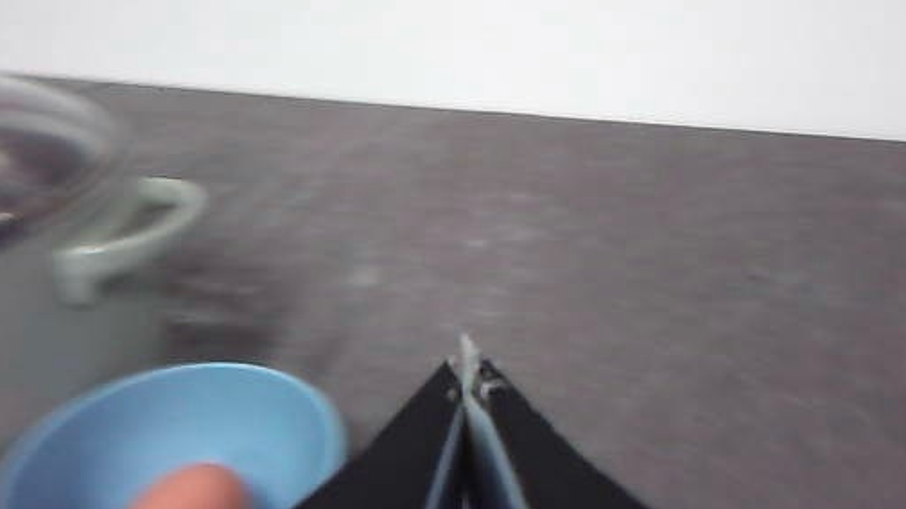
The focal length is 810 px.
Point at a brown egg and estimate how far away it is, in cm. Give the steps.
Position in the image: (192, 499)
Opposite edges: (135, 501), (248, 495)
Size in the image = √((248 − 135)² + (501 − 495)²) = 113 px
Physical size ≈ 4.1 cm
Depth = focal length × physical size ÷ size in the image = 810 × 4.1 ÷ 113 = 29.4 cm
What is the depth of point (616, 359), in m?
0.45
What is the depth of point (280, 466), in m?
0.34
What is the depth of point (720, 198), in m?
0.63
